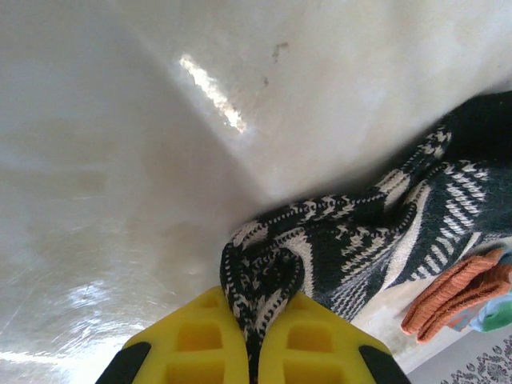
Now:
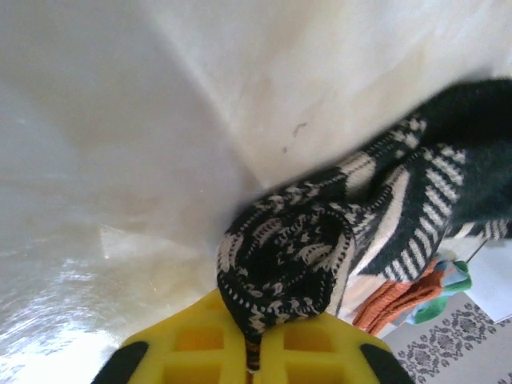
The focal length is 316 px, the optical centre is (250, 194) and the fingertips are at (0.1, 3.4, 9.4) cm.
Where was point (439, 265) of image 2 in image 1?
[506, 257]
